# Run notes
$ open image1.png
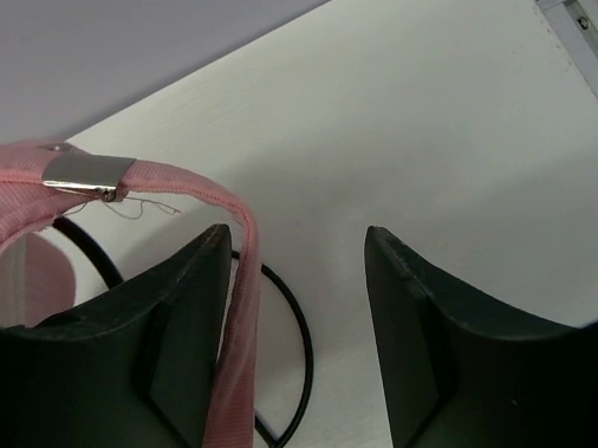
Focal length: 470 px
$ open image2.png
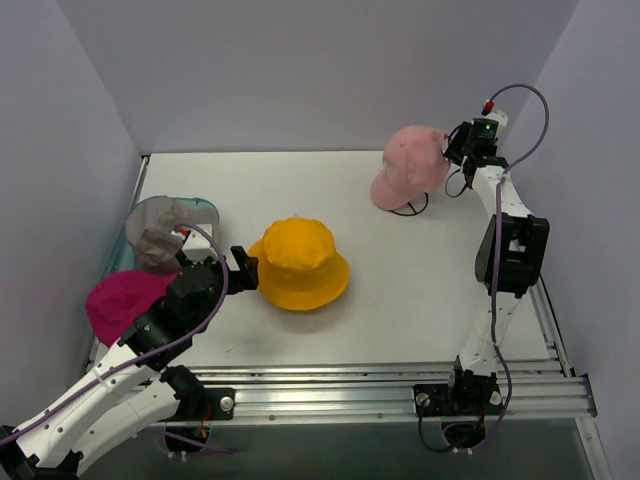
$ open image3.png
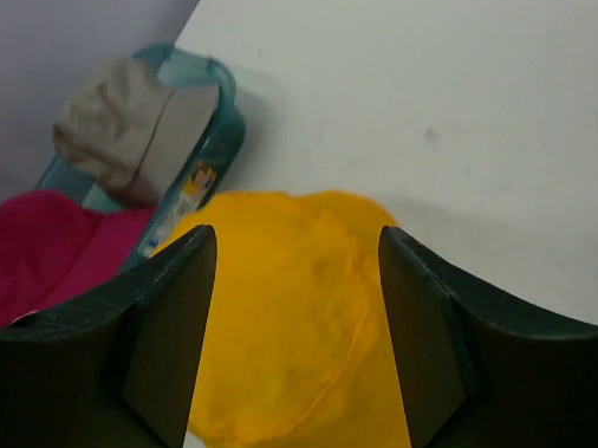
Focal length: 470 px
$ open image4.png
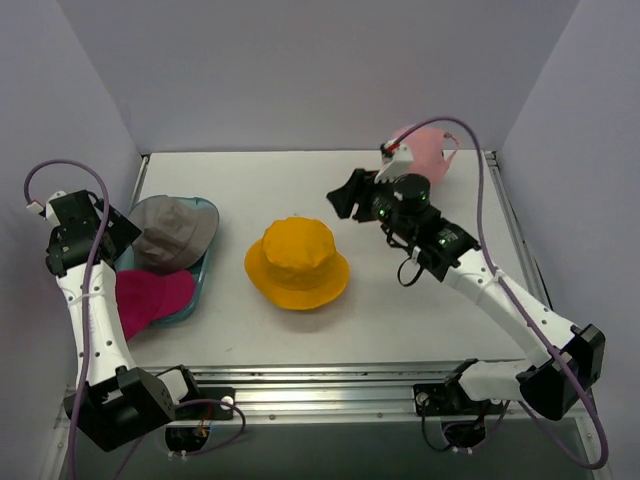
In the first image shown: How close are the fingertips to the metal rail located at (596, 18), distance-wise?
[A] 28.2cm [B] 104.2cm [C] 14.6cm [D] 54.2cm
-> A
